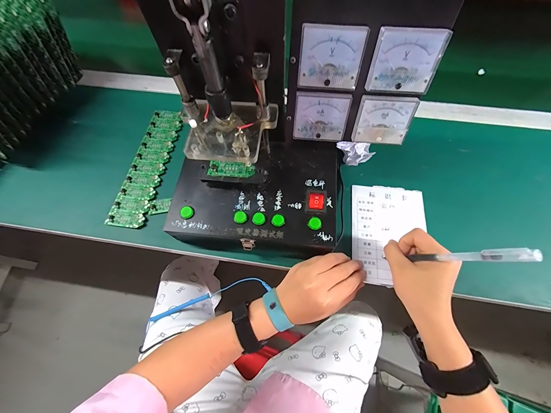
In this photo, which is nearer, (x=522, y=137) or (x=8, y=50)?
(x=8, y=50)

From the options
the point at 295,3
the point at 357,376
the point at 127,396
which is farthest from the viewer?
the point at 357,376

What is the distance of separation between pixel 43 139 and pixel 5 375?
97.0cm

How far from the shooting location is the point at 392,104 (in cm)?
28.2

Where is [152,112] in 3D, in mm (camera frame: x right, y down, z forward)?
(-225, -172, 431)

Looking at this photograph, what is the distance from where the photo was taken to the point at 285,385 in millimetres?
423

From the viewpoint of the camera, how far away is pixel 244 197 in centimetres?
31.4

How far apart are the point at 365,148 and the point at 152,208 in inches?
13.99

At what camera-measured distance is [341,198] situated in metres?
0.362

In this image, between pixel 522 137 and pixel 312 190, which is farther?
pixel 522 137

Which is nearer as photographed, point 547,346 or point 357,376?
point 357,376

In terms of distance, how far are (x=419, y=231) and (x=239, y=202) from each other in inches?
8.84

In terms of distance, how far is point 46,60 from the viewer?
0.382 meters

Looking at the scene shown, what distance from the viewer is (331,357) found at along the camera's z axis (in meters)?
0.466

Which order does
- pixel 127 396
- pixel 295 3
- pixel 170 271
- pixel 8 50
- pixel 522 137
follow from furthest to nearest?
pixel 170 271 → pixel 522 137 → pixel 8 50 → pixel 127 396 → pixel 295 3

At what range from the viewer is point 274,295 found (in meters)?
0.325

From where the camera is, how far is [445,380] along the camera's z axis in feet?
0.824

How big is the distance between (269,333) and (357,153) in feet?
0.987

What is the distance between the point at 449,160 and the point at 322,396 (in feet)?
1.491

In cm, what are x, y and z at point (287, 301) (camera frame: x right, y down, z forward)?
(1.6, 12.4, 30.9)

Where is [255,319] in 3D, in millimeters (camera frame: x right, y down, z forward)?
(-26, 149, 310)

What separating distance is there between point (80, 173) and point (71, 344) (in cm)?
87.8

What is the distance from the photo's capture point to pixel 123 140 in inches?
16.29
